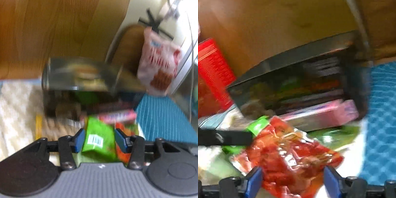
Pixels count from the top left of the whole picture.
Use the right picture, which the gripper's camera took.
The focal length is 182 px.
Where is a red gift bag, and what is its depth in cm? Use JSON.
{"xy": [204, 78], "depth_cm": 41.5}
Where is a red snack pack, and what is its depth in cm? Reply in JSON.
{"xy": [291, 160], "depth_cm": 14.1}
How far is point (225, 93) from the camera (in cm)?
47.2
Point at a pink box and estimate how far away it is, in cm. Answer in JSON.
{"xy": [321, 114], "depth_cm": 19.4}
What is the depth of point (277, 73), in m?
0.212
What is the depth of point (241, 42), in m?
0.423
